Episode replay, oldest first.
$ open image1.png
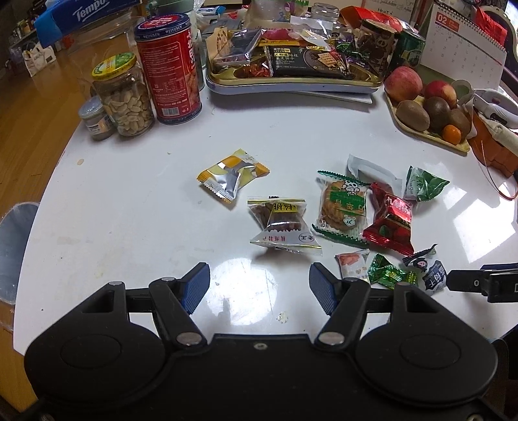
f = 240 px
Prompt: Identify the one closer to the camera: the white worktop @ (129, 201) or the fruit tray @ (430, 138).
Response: In the comparison between the white worktop @ (129, 201) and the fruit tray @ (430, 138), the closer to the camera is the white worktop.

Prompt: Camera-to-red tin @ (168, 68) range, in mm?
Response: In camera coordinates, the red tin @ (168, 68) has a depth of 250 mm.

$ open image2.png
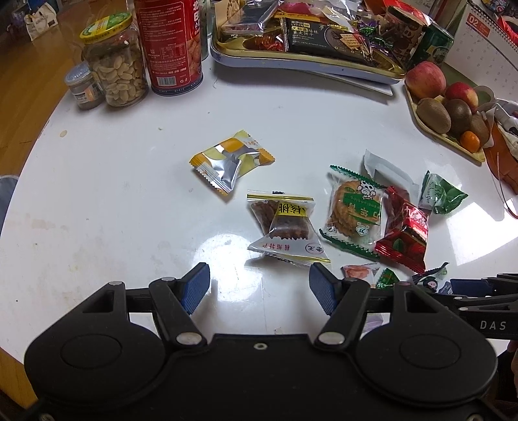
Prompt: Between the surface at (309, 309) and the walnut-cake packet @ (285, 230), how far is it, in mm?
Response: The actual distance between the walnut-cake packet @ (285, 230) and the surface at (309, 309) is close to 75 mm.

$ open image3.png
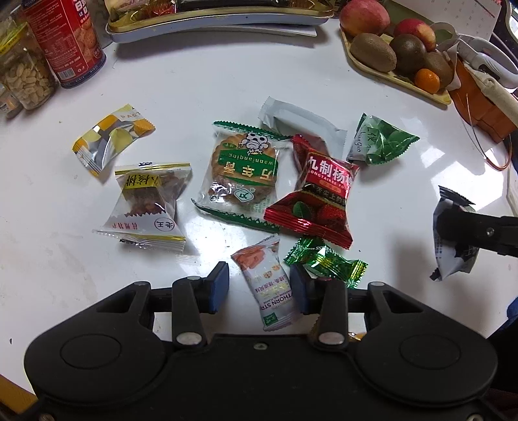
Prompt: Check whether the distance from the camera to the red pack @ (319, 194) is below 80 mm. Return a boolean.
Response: false

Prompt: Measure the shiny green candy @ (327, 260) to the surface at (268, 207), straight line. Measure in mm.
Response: The estimated distance from the surface at (268, 207) to the shiny green candy @ (327, 260) is 57 mm.

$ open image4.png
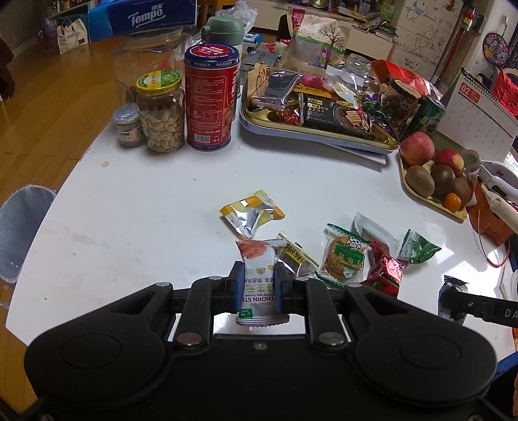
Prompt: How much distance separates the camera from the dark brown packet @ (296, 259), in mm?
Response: The dark brown packet @ (296, 259) has a depth from the camera of 249 mm.

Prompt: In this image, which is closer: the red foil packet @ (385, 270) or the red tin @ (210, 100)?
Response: For the red foil packet @ (385, 270) versus the red tin @ (210, 100), closer to the camera is the red foil packet.

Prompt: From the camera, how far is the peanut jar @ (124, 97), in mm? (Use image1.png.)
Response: Along the camera's viewing axis, the peanut jar @ (124, 97) is 258 mm out.

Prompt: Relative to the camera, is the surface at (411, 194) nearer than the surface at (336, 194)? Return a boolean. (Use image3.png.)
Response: false

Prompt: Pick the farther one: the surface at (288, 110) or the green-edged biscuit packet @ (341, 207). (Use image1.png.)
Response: Between the green-edged biscuit packet @ (341, 207) and the surface at (288, 110), the one that lies farther from the camera is the surface at (288, 110).

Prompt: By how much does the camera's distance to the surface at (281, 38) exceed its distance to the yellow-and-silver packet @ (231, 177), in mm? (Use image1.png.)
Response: The additional distance from the camera to the surface at (281, 38), beyond the yellow-and-silver packet @ (231, 177), is 77 mm.

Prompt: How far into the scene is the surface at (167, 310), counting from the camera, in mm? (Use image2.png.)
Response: The range from the camera to the surface at (167, 310) is 73 mm.

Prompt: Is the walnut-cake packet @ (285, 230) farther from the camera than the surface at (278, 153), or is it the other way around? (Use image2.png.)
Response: Comparing how far the walnut-cake packet @ (285, 230) and the surface at (278, 153) are from the camera, the farther is the surface at (278, 153).

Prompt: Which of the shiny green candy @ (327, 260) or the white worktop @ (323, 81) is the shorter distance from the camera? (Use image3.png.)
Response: Between the shiny green candy @ (327, 260) and the white worktop @ (323, 81), the one that comes first in depth is the shiny green candy.

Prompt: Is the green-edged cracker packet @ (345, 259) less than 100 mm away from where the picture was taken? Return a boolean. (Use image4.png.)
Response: false

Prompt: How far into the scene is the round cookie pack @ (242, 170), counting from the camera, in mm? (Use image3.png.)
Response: The round cookie pack @ (242, 170) has a depth from the camera of 169 mm.

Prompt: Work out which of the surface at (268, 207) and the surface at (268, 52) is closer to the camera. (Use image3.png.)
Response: Comparing the surface at (268, 207) and the surface at (268, 52), the smaller distance from the camera belongs to the surface at (268, 207).

